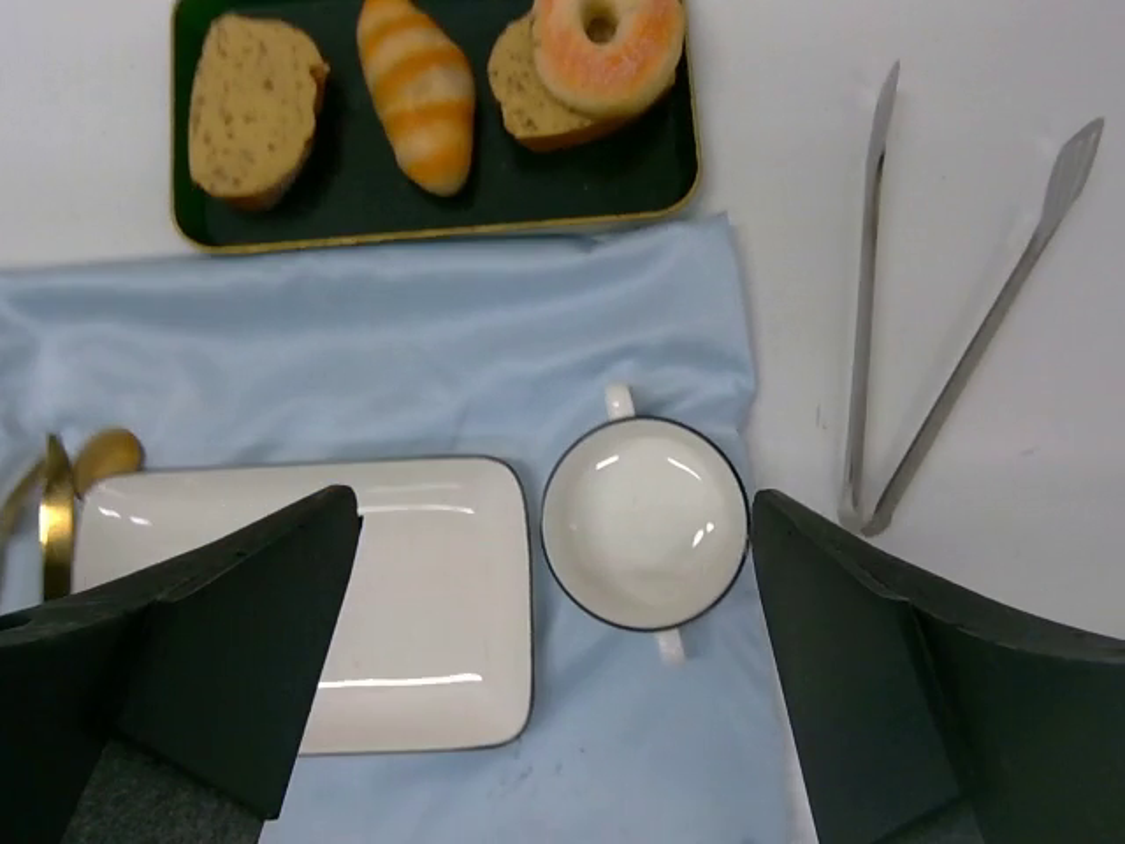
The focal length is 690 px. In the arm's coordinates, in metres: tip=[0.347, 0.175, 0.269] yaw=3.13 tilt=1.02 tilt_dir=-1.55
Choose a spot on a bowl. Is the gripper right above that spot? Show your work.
Bowl: pixel (645, 521)
Spot straight below the gripper: (593, 515)
Error right in the picture ≈ 0.029 m
Error up in the picture ≈ -0.003 m
Picture right, in the arm's axes = (cos(yaw), sin(yaw)) = (cos(3.13), sin(3.13)) = (-1.000, 0.012)
Picture up, in the arm's axes = (-sin(yaw), cos(yaw)) = (-0.012, -1.000)
Move = error right × picture right + error up × picture up = 0.029 × (-1.000, 0.012) + (-0.003) × (-0.012, -1.000) = (-0.029, 0.003) m
New position = tip + move = (0.347, 0.175) + (-0.029, 0.003) = (0.318, 0.178) m
Length of the move = √((-0.029)² + 0.003²) = 0.029 m
Lined up (within 0.02 m)? 0.029 ≥ 0.02, so no
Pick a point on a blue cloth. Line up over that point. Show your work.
Blue cloth: pixel (442, 336)
Spot straight below the gripper: (593, 515)
Error right in the picture ≈ -0.088 m
Error up in the picture ≈ 0.102 m
Picture right, in the arm's axes = (cos(yaw), sin(yaw)) = (cos(3.13), sin(3.13)) = (-1.000, 0.012)
Picture up, in the arm's axes = (-sin(yaw), cos(yaw)) = (-0.012, -1.000)
Move = error right × picture right + error up × picture up = -0.088 × (-1.000, 0.012) + 0.102 × (-0.012, -1.000) = (0.087, -0.103) m
New position = tip + move = (0.347, 0.175) + (0.087, -0.103) = (0.434, 0.072) m
Length of the move = √(0.087² + (-0.103)²) = 0.135 m
Lined up already (within 0.02 m)? 0.135 ≥ 0.02, so no
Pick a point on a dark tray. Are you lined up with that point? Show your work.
Dark tray: pixel (442, 210)
Spot straight below the gripper: (593, 515)
Error right in the picture ≈ -0.091 m
Error up in the picture ≈ 0.181 m
Picture right, in the arm's axes = (cos(yaw), sin(yaw)) = (cos(3.13), sin(3.13)) = (-1.000, 0.012)
Picture up, in the arm's axes = (-sin(yaw), cos(yaw)) = (-0.012, -1.000)
Move = error right × picture right + error up × picture up = -0.091 × (-1.000, 0.012) + 0.181 × (-0.012, -1.000) = (0.089, -0.182) m
New position = tip + move = (0.347, 0.175) + (0.089, -0.182) = (0.436, -0.007) m
Length of the move = √(0.089² + (-0.182)²) = 0.203 m
Lined up (within 0.02 m)? 0.203 ≥ 0.02, so no
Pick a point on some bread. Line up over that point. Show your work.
Bread: pixel (417, 92)
Spot straight below the gripper: (593, 515)
Error right in the picture ≈ -0.100 m
Error up in the picture ≈ 0.238 m
Picture right, in the arm's axes = (cos(yaw), sin(yaw)) = (cos(3.13), sin(3.13)) = (-1.000, 0.012)
Picture up, in the arm's axes = (-sin(yaw), cos(yaw)) = (-0.012, -1.000)
Move = error right × picture right + error up × picture up = -0.100 × (-1.000, 0.012) + 0.238 × (-0.012, -1.000) = (0.097, -0.239) m
New position = tip + move = (0.347, 0.175) + (0.097, -0.239) = (0.444, -0.064) m
Length of the move = √(0.097² + (-0.239)²) = 0.258 m
Lined up already (within 0.02 m)? 0.258 ≥ 0.02, so no
